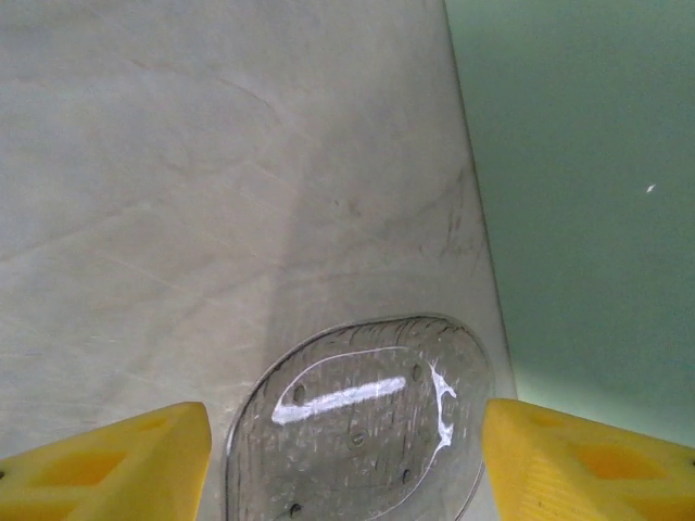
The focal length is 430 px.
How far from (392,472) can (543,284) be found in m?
0.129

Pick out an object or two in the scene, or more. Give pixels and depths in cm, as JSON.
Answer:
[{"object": "translucent plate", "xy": [358, 424], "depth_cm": 21.6}]

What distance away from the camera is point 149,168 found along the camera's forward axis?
152 mm

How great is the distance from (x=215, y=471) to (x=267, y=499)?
0.033 m

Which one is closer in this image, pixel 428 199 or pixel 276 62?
pixel 276 62

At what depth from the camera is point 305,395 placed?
0.199 m

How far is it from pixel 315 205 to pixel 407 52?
0.080 metres

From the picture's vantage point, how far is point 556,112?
160 millimetres

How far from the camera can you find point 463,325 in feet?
0.771

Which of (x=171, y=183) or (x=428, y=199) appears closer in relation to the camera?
(x=171, y=183)

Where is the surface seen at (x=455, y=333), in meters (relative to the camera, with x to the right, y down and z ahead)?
(0.063, 0.039, 0.234)

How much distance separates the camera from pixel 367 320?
0.206 m

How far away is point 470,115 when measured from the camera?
203mm

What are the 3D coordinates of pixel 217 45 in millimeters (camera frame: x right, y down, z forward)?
(-45, -79, 154)

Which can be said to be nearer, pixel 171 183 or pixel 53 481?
pixel 53 481

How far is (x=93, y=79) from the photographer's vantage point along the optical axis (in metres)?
0.139

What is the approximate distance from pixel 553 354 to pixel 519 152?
104 millimetres

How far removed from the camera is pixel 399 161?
197 mm
